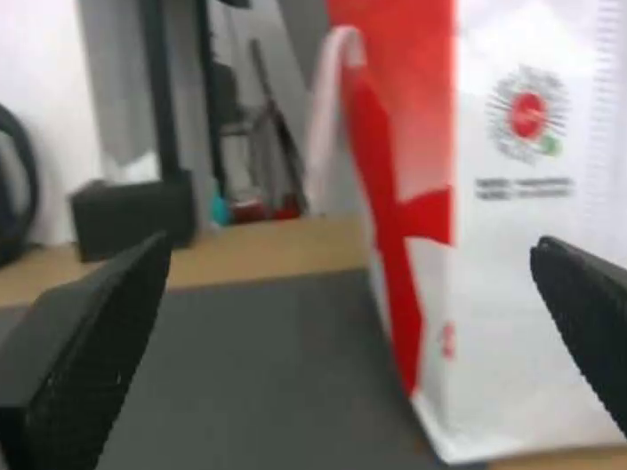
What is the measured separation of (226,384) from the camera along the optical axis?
433 millimetres

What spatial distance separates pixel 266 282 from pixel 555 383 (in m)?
0.42

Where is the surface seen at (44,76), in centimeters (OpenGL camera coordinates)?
(-51.6, 22.7, -83.0)

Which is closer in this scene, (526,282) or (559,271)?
(559,271)

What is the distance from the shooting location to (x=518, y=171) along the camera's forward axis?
275 mm

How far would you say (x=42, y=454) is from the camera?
0.07 metres

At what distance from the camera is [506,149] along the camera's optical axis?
10.77 inches

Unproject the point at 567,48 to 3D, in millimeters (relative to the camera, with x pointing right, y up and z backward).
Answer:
(153, 84, -259)

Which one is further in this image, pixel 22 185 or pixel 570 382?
pixel 22 185

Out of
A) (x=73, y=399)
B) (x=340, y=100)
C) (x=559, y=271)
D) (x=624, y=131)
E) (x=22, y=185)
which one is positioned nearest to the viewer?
(x=73, y=399)

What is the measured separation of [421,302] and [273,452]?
0.496ft

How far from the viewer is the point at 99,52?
86.1 centimetres

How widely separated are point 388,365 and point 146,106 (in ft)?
2.69

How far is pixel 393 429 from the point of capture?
36.2cm

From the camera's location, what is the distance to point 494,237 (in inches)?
11.21

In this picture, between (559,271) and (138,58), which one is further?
(138,58)

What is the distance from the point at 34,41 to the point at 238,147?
125.2 cm

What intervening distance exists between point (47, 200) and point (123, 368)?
3.069 feet

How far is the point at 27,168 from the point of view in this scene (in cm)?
79.8

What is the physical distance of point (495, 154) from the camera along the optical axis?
0.903 feet

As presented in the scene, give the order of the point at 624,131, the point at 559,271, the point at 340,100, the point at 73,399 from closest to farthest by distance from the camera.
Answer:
the point at 73,399 < the point at 559,271 < the point at 624,131 < the point at 340,100

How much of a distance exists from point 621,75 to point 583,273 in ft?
0.70

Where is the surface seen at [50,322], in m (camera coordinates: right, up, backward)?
(-0.049, -0.012, -0.081)
